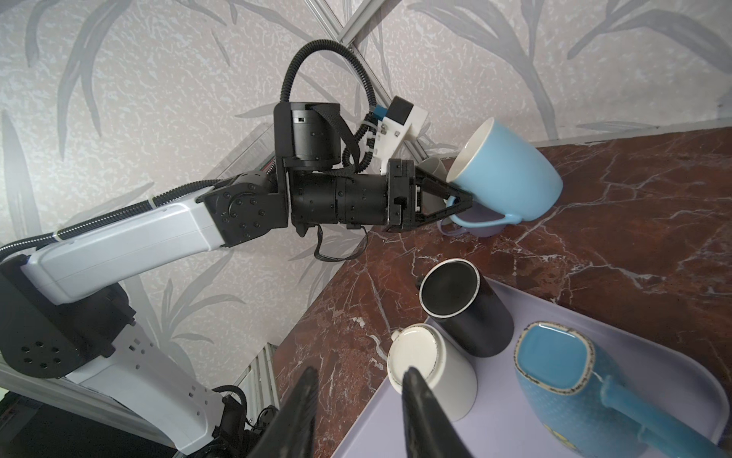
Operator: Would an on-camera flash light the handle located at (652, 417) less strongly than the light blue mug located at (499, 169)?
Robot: No.
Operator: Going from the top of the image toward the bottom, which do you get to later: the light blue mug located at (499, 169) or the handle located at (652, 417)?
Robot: The handle.
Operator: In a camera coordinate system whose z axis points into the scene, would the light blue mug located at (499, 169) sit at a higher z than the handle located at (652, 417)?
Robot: Yes.
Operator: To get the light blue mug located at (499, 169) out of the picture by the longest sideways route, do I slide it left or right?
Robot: Left.
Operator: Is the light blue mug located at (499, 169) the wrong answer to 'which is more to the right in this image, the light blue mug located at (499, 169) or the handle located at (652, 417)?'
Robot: Yes.
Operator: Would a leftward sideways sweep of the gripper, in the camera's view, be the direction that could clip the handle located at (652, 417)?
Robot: No.
